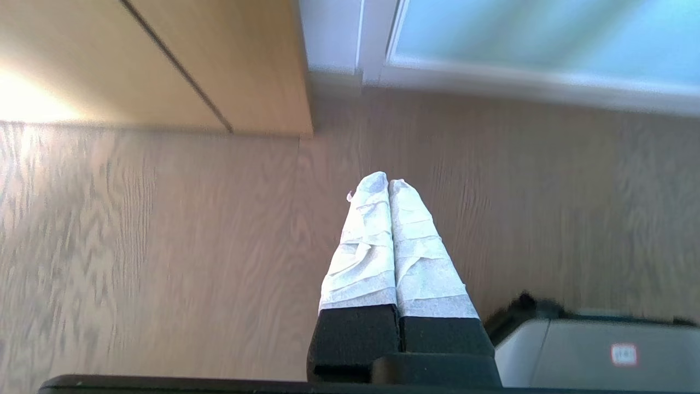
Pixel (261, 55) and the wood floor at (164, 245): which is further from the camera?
wood floor at (164, 245)
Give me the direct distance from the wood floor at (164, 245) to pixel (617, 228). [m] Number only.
0.91
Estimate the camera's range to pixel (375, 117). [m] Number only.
0.73
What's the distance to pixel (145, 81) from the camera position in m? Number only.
0.49
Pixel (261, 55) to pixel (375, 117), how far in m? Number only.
0.35
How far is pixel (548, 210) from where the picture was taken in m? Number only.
0.73
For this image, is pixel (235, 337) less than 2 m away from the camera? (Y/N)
Y.
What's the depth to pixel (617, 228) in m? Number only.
0.73
